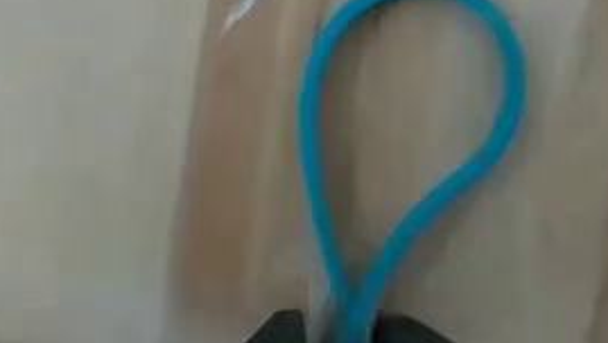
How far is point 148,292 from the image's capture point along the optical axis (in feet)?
0.301

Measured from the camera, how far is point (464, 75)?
83 millimetres

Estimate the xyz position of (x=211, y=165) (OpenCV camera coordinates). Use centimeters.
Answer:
(-1.1, -0.1, 8.6)

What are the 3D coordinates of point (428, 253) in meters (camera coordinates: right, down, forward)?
(0.015, 0.010, 0.090)

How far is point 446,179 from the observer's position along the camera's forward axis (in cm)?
8.7

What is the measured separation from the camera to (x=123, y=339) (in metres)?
0.094

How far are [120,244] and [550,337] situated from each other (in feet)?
0.184

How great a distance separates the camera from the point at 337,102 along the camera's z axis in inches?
3.30

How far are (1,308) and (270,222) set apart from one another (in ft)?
0.121

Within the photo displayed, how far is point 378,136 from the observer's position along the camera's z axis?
8.5 centimetres

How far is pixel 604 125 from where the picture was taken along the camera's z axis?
0.085 meters

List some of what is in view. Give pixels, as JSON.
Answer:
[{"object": "blue rubber band", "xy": [412, 143]}]

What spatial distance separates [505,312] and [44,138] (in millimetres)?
61

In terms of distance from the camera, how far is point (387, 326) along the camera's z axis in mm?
95
